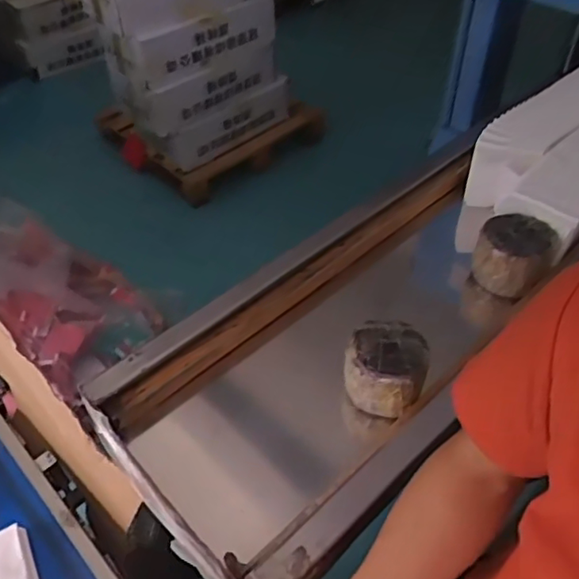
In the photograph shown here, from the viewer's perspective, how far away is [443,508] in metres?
0.468

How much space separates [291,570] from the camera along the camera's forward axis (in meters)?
0.496

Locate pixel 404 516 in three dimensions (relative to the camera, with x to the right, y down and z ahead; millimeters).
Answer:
(95, 188, 477)

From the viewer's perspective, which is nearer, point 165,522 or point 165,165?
point 165,522

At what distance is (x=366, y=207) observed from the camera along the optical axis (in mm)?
873

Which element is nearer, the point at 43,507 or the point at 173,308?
the point at 43,507

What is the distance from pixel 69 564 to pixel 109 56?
7.128 ft

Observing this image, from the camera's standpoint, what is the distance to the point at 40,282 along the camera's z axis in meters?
1.410

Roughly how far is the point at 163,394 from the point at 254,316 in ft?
0.473

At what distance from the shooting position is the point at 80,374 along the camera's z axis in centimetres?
153.5

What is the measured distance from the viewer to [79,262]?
189.2 cm

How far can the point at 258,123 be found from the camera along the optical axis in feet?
9.354

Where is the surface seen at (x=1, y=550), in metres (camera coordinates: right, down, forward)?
(-0.286, 0.259, 0.575)

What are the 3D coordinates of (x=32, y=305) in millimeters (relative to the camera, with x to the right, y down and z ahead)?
(-695, 44, 1562)

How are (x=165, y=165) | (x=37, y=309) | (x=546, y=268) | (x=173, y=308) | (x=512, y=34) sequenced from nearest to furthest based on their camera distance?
(x=546, y=268), (x=512, y=34), (x=37, y=309), (x=173, y=308), (x=165, y=165)

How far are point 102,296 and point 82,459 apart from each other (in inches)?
51.66

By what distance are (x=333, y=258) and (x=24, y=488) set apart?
47.0 cm

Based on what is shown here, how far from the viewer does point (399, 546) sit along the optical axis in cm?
46.7

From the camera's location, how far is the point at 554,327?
0.280 metres

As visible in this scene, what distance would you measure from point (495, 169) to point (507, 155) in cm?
4.2

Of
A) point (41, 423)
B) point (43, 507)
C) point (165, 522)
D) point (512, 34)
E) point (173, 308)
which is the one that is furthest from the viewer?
point (173, 308)

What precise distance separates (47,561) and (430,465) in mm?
399
